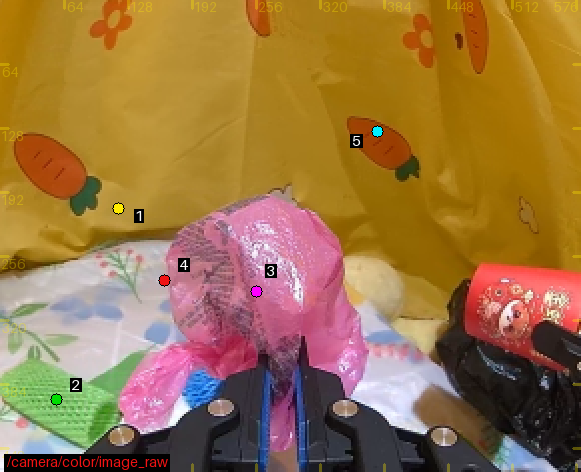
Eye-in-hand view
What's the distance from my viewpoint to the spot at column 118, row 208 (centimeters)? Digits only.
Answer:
42.0
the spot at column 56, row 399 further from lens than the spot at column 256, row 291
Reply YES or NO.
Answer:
YES
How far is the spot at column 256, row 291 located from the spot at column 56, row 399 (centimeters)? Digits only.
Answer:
21.1
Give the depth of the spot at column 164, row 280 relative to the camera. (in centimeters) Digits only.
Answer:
41.1
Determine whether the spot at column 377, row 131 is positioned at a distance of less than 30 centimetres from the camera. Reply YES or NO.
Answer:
NO
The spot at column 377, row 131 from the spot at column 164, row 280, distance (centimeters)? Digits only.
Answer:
43.0
